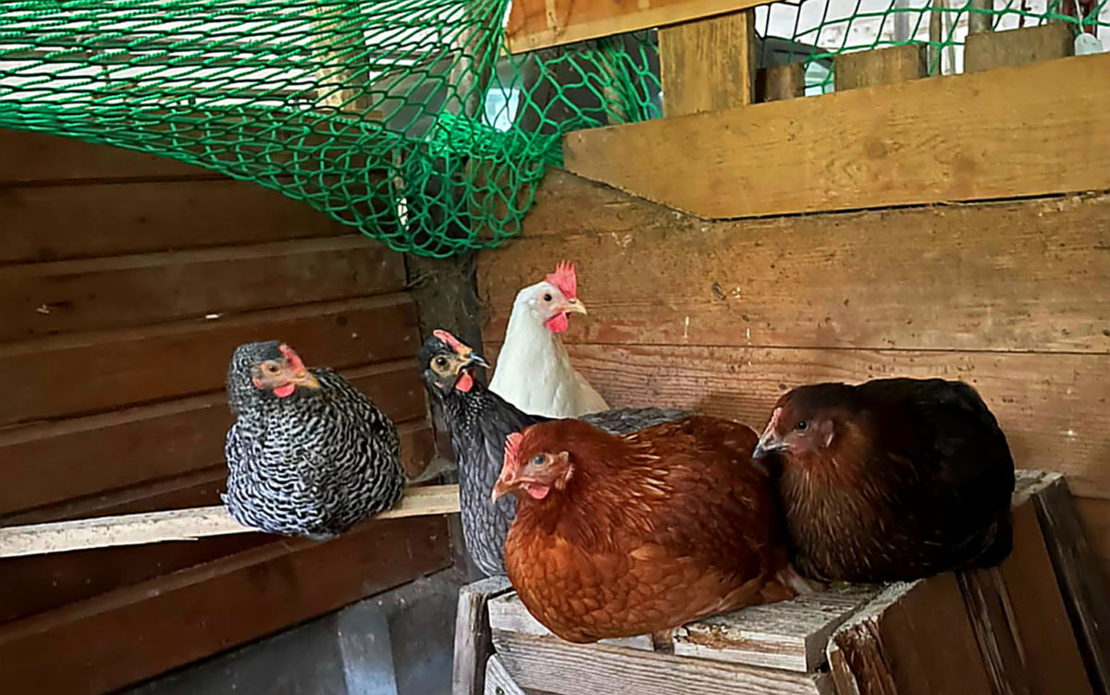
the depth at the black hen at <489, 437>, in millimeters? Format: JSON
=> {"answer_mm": 1494}
